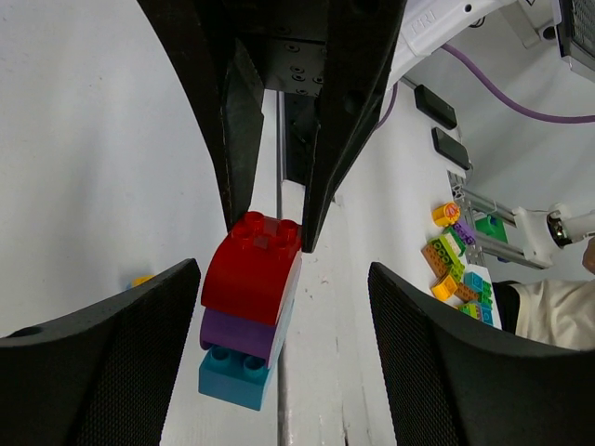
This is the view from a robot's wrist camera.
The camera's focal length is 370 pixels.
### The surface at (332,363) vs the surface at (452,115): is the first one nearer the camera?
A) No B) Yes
B

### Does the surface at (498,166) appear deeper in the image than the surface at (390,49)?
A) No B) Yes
B

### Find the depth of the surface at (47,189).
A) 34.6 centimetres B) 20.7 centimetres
A

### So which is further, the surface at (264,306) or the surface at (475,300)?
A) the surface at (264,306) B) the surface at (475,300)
B

